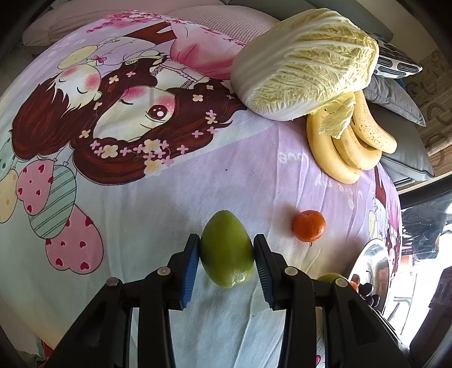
To pick up the green oval fruit seen at (226, 254), how wide is it across?
3.5cm.

Estimate depth: the green oval fruit seen at (226, 254).
10.0cm.

